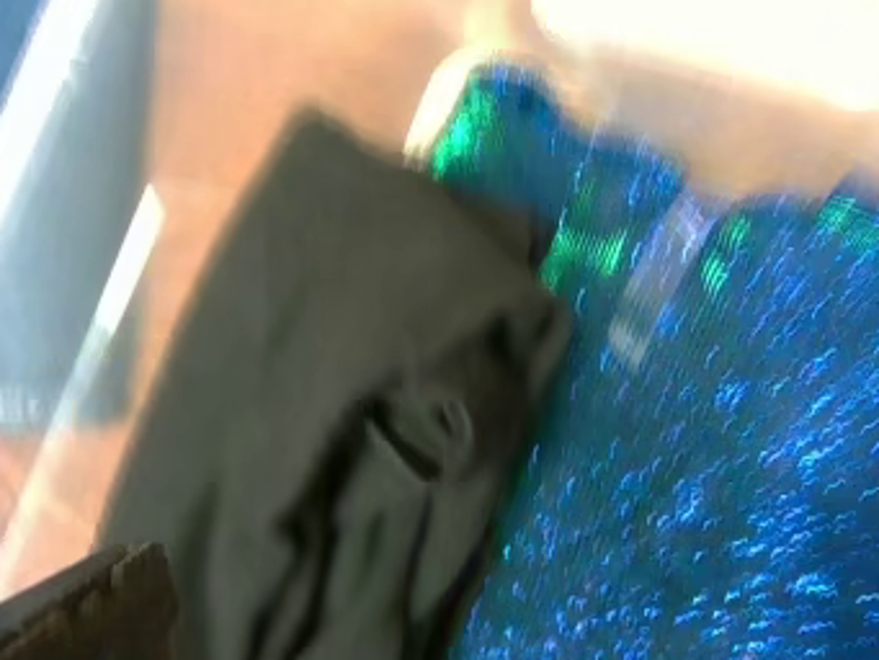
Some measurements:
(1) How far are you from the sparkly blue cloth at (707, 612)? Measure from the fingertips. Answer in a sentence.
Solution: From the end effector fingertips to the sparkly blue cloth at (707, 612) it is 0.114 meters.
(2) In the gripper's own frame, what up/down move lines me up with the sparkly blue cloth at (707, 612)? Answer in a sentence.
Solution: The TCP, moving up or down in the tool frame to center on the sparkly blue cloth at (707, 612), needs to go 0.080 meters down.
